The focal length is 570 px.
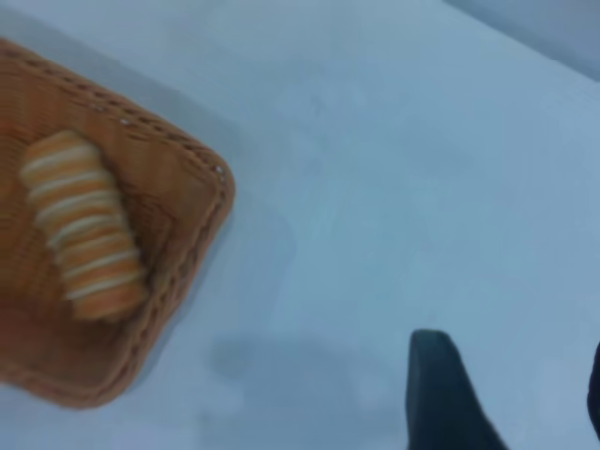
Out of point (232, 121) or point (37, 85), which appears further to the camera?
point (232, 121)

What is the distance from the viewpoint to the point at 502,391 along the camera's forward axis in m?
0.52

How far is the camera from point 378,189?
537mm

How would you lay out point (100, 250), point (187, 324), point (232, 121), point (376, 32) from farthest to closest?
point (376, 32) > point (232, 121) > point (187, 324) > point (100, 250)

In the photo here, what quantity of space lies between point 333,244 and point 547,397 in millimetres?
241

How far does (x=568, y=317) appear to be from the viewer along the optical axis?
545 mm

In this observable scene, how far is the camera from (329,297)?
0.51m

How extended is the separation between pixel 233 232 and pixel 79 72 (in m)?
0.20

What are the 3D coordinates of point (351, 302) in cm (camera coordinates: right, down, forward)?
(5.0, 6.6, 51.0)

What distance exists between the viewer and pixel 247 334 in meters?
0.49

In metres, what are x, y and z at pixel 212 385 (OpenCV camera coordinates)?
(-0.069, 0.130, 0.475)

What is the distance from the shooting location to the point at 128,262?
16.82 inches

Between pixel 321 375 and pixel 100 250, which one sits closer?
pixel 100 250

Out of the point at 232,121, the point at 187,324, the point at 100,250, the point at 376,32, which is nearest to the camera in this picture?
the point at 100,250

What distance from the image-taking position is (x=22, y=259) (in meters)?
0.46

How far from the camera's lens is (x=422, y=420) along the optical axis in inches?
3.54

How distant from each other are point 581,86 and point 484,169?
0.497 ft

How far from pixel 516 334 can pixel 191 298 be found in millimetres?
299

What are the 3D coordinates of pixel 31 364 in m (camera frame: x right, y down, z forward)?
(-0.175, 0.090, 0.383)

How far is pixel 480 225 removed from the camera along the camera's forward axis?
1.799 feet

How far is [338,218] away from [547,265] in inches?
8.24

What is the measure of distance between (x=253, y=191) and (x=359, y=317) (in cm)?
14.8
